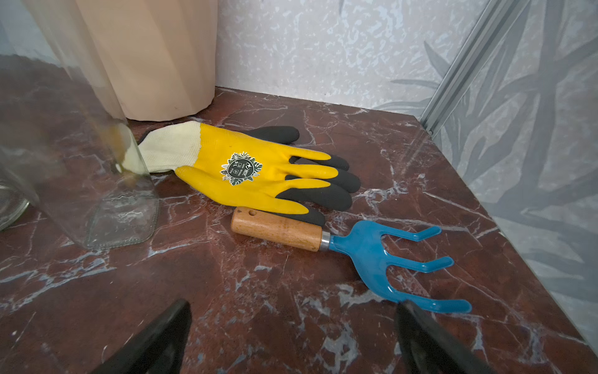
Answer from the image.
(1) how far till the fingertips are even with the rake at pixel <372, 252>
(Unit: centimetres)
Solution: roughly 8.7 cm
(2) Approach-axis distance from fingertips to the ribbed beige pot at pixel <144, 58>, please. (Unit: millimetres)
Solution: roughly 196 mm
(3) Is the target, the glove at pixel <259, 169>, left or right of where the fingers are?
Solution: left
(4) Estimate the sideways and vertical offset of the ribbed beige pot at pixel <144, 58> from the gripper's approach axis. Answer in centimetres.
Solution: 16.1 cm to the left, then 10.4 cm up
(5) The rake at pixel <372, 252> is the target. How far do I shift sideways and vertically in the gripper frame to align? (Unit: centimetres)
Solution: 7.3 cm to the right, then 4.8 cm down
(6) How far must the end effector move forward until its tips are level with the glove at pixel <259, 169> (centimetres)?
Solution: roughly 15.2 cm
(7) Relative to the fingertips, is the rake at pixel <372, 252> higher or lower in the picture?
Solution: higher
